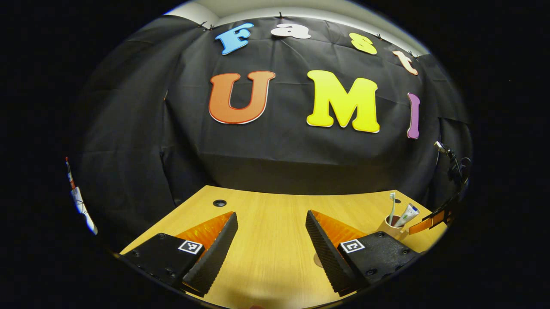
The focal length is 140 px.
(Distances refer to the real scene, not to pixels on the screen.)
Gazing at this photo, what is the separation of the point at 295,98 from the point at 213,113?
0.376 metres

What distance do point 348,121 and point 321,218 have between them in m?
0.544

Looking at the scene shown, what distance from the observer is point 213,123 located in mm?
556

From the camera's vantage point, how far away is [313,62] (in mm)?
486

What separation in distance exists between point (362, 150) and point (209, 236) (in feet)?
2.130

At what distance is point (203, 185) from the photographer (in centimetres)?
62.3

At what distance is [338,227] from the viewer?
0.101m

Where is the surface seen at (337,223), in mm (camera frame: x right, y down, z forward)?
(62, 76, 109)

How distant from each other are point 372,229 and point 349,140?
429 millimetres

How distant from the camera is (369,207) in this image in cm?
45.6

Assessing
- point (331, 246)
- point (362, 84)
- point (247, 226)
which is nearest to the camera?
point (331, 246)

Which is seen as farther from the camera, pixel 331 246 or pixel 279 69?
pixel 279 69

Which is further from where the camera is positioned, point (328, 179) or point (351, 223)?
point (328, 179)

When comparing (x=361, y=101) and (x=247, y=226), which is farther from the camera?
(x=361, y=101)

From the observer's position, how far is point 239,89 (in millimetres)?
538

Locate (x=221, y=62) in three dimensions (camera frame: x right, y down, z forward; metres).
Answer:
(-0.284, -0.574, 0.522)

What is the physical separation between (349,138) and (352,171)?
175 millimetres

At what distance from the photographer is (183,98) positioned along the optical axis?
50.6 cm

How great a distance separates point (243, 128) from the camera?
0.555 metres

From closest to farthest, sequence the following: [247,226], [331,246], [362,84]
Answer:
1. [331,246]
2. [247,226]
3. [362,84]

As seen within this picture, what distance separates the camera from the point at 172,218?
0.310 meters

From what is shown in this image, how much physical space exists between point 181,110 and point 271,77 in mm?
465

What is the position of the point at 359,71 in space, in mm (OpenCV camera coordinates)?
(428, -489, 461)
